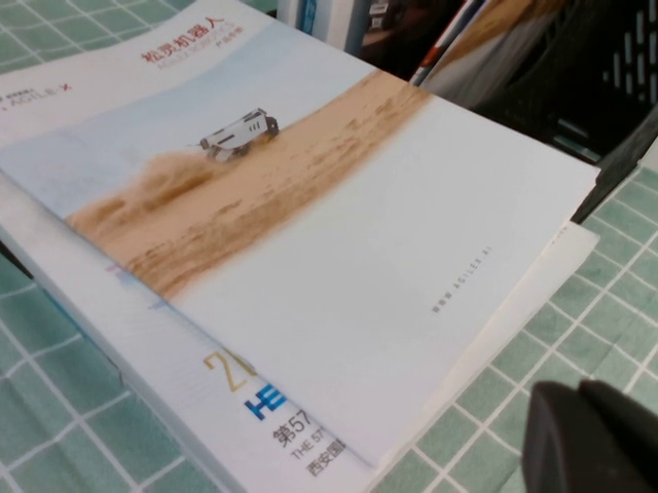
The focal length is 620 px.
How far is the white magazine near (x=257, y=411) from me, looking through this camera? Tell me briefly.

Roughly 23.9 cm from the viewpoint.

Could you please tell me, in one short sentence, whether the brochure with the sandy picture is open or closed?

The brochure is closed.

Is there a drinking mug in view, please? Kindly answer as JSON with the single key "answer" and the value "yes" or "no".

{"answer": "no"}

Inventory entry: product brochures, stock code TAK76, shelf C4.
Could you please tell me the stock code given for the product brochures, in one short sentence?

The stock code is TAK76.

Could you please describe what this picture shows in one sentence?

A brochure with a picture of a vehicle on sand lies on top of other printed material, on a green surface with a pale grid pattern, with something black and more printed items behind it.

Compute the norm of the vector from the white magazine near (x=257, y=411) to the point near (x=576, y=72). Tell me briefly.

The distance is about 43.8 cm.

